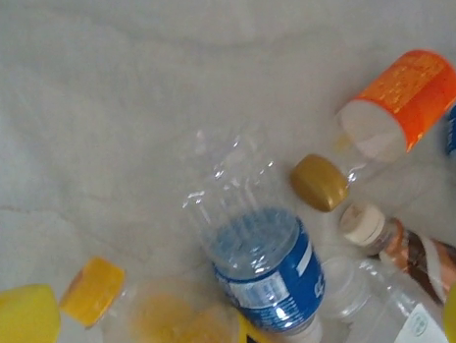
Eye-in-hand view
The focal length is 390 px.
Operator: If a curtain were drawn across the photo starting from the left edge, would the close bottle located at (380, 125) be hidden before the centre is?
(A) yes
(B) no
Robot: B
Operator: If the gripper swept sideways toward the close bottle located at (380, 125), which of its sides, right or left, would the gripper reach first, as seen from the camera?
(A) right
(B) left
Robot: B
